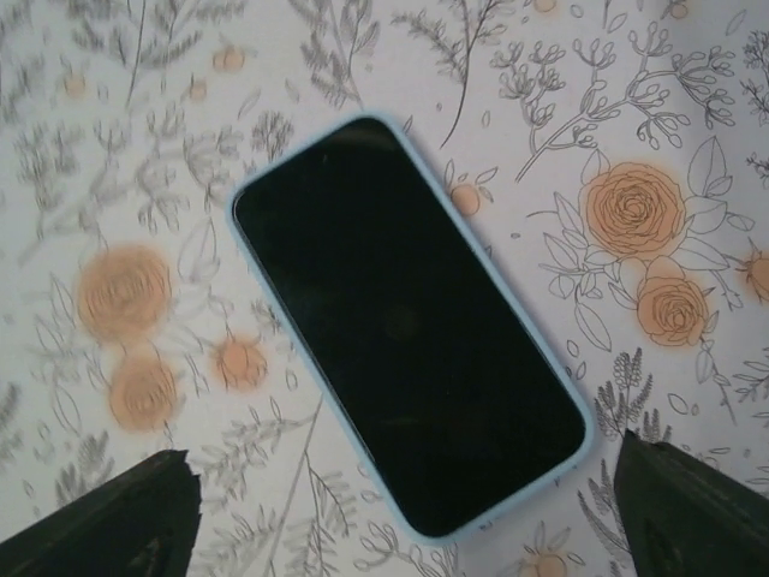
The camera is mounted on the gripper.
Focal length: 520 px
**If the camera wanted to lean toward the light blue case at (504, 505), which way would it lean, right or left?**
right

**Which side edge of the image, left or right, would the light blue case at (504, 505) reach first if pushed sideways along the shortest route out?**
right

